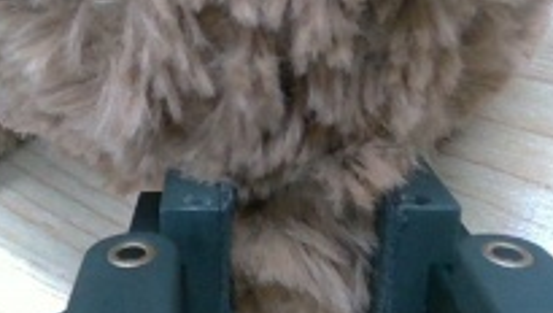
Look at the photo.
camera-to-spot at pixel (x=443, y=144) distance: 13 cm
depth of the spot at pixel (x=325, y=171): 8 cm
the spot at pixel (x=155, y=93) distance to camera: 7 cm
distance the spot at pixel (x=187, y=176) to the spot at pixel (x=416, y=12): 4 cm
